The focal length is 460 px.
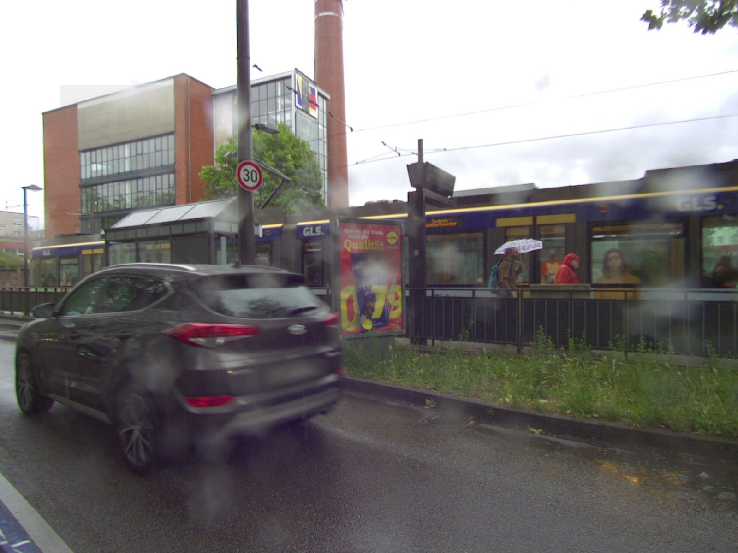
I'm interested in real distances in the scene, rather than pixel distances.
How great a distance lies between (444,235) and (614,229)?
4.07m

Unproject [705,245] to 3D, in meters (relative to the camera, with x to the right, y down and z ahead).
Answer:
(5.95, -0.53, 8.42)

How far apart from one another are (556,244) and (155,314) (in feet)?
26.7

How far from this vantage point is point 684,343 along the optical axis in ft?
20.8

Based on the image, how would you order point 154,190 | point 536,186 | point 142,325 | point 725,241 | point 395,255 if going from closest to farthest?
point 142,325, point 395,255, point 725,241, point 536,186, point 154,190

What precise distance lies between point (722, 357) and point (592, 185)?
5023 mm

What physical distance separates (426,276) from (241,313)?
5.45 meters

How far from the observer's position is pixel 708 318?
20.5 ft

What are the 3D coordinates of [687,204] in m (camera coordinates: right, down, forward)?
(5.67, -1.25, 8.49)

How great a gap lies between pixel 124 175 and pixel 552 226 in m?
40.5

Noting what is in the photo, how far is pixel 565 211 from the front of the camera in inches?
370

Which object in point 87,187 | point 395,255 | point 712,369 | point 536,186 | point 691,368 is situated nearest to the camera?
point 712,369

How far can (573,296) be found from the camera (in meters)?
6.99

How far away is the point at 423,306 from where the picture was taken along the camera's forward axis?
805 centimetres

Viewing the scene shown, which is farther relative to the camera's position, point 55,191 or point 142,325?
point 55,191

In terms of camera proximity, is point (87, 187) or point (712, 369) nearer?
point (712, 369)

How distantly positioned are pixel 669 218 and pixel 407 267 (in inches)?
194

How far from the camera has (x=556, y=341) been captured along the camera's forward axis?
23.0 ft

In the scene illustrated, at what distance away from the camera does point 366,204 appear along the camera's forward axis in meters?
12.1

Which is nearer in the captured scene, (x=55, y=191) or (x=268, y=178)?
(x=268, y=178)

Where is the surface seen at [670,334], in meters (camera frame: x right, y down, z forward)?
(4.07, 0.76, 6.42)

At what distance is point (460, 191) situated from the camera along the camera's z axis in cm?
1072

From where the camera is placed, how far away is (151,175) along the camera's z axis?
126 ft
